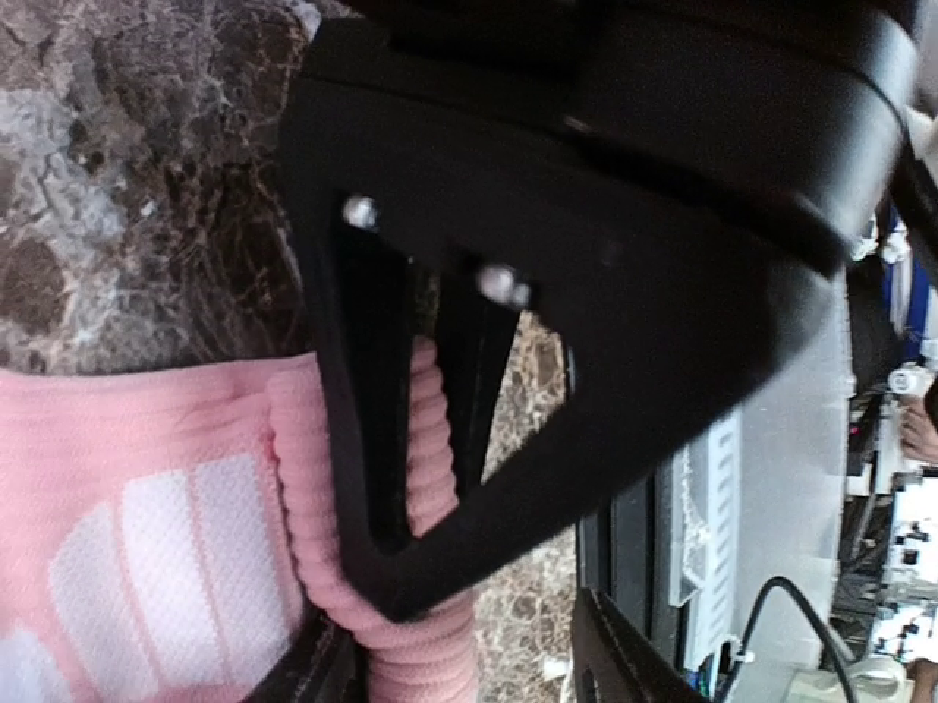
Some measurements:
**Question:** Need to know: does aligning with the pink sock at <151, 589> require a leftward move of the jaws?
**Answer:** yes

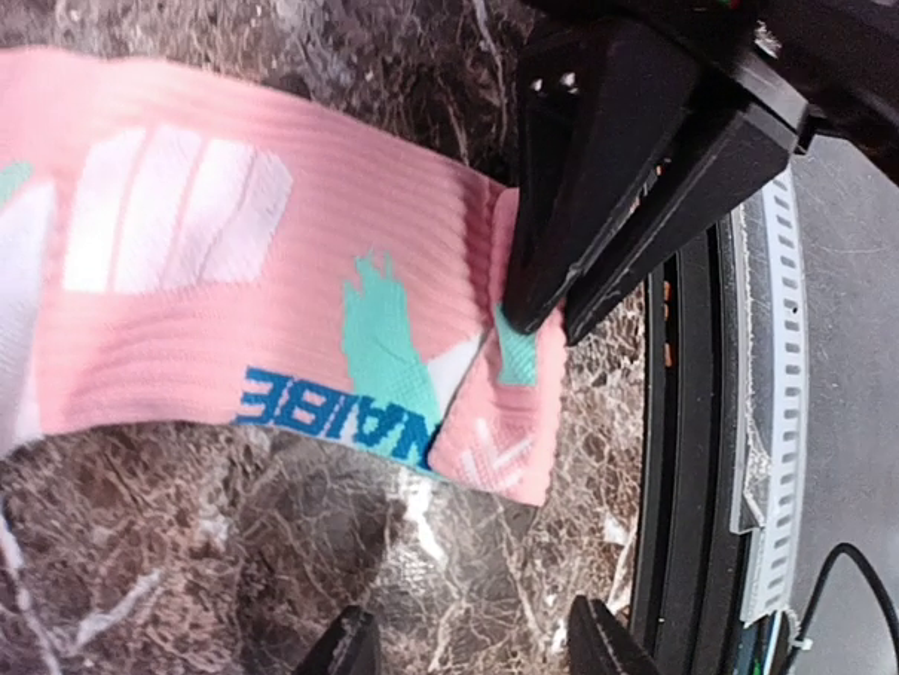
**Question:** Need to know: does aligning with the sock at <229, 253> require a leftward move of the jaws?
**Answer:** yes

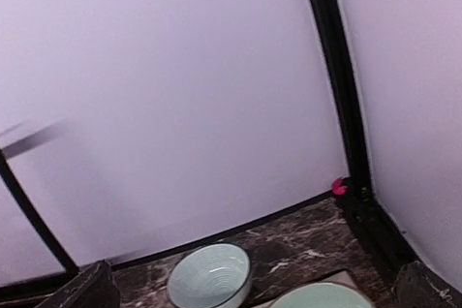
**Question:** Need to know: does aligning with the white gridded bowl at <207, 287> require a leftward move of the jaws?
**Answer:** yes

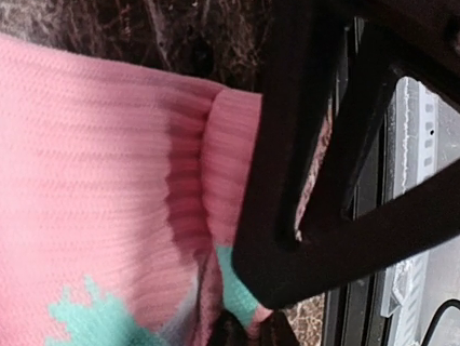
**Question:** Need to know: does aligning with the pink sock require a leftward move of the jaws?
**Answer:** yes

